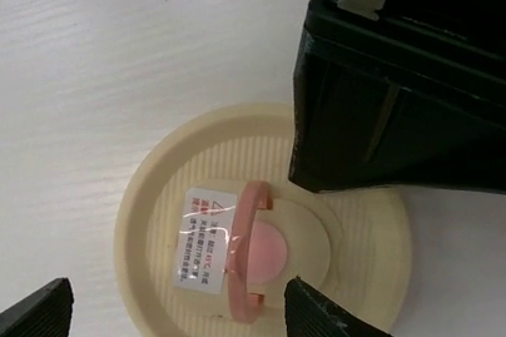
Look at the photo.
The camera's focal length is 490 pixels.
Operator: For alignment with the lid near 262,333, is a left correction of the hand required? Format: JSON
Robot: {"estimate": false}
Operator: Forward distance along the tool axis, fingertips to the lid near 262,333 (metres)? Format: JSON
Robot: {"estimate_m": 0.013}
